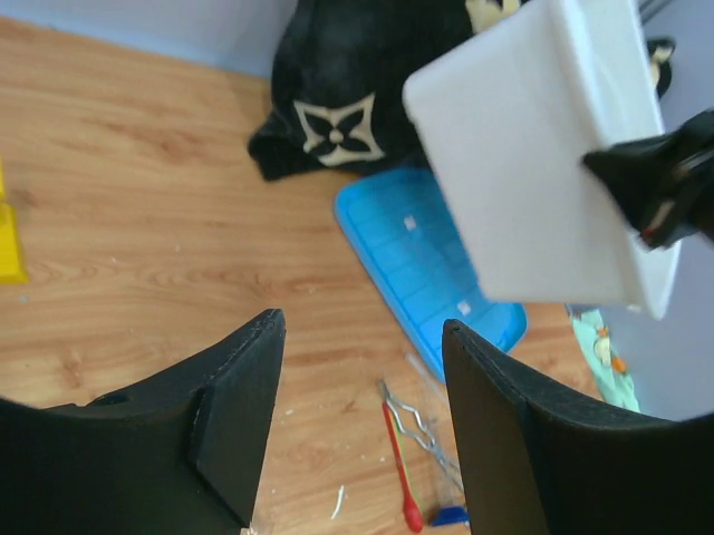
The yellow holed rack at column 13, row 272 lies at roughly thirty-eight centimetres from the camera.
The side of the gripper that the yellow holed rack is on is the left.
